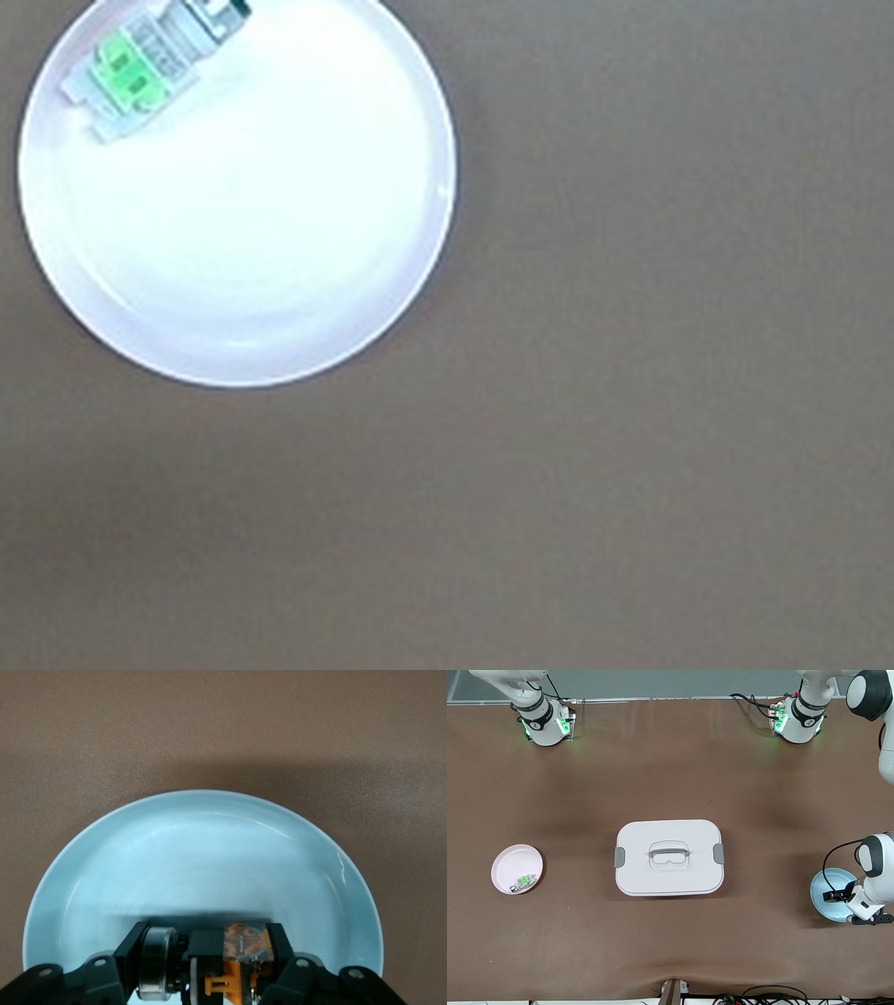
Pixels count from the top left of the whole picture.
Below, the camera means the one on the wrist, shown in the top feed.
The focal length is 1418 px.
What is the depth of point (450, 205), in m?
0.611
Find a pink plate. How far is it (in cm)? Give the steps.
Position in the image: (271, 227)
Endpoints: (16, 169), (457, 169)
Size in pixels = 457 - 16 = 441 px
Actual size ~ 18.8 cm
Distance from the camera = focal length * actual size / size in pixels = 1418 * 18.8 / 441 = 60.4 cm
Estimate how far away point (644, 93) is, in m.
0.604
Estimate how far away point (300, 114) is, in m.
0.607
